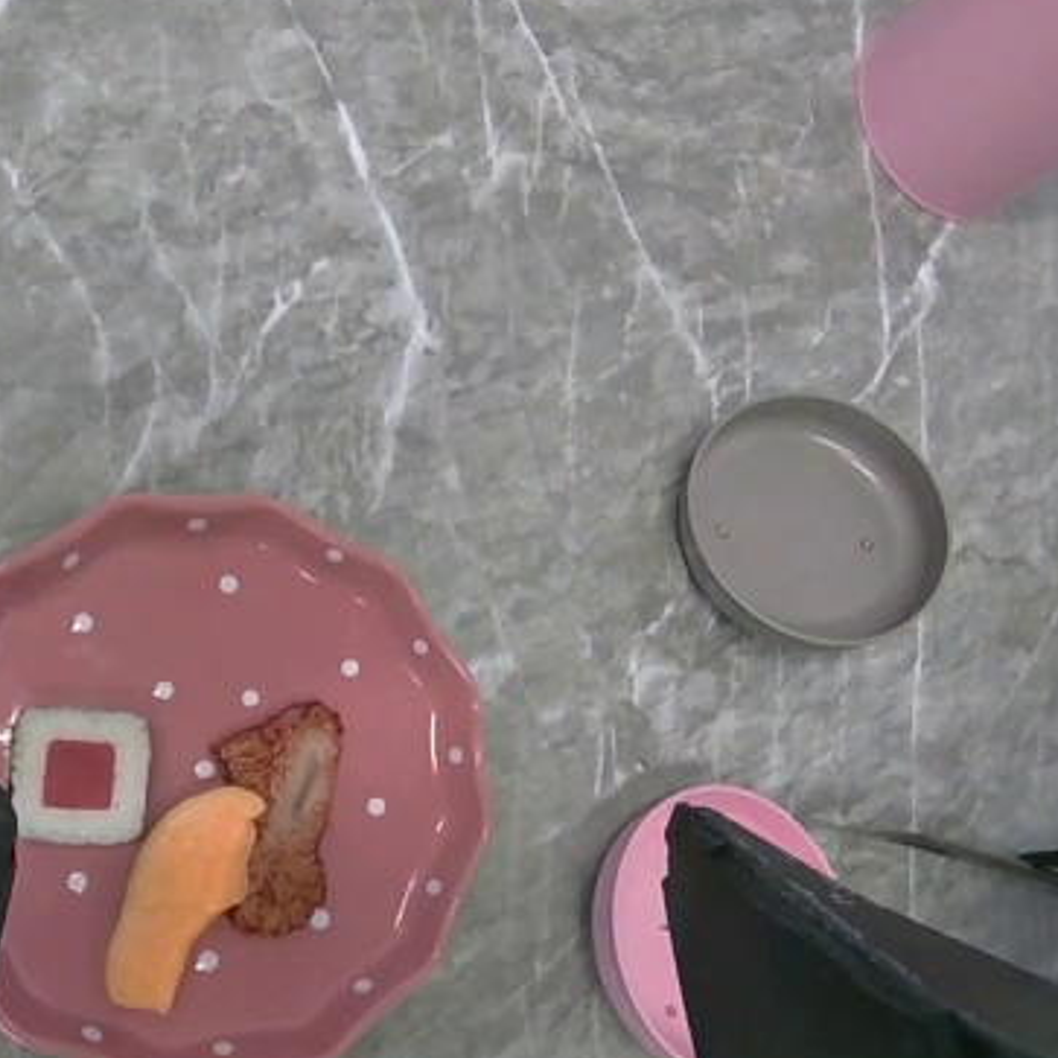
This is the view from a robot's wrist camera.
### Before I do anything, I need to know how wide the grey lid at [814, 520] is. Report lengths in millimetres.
Just about 111 mm.

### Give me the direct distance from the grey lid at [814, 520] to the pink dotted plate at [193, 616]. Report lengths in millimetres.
About 269 mm.

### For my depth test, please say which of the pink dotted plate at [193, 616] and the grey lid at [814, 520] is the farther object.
The grey lid, by depth.

